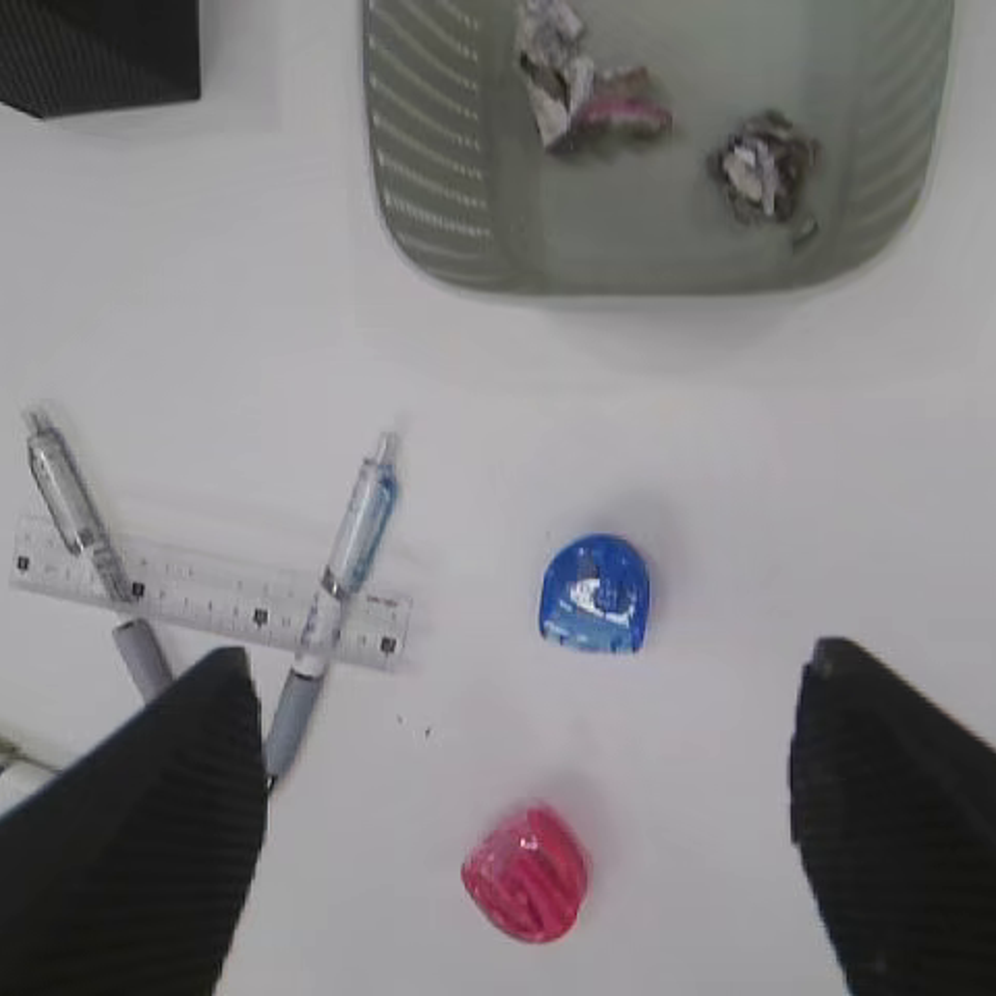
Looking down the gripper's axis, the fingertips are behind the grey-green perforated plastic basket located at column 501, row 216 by 27 centimeters.
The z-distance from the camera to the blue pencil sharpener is 34 centimeters.
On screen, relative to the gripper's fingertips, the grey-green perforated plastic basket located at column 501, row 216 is higher.
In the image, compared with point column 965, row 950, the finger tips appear higher.
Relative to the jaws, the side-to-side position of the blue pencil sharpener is 3 centimeters right.
